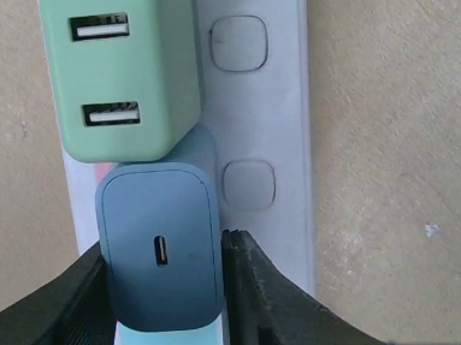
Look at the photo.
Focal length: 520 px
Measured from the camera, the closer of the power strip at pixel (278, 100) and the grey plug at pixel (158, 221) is the grey plug.
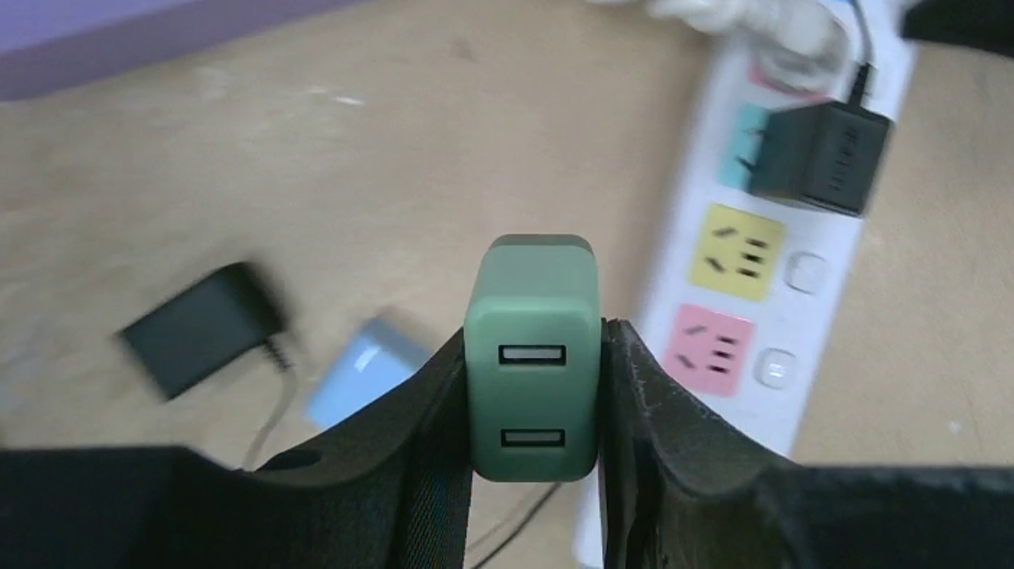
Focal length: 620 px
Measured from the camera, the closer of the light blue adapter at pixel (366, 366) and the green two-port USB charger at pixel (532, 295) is the green two-port USB charger.
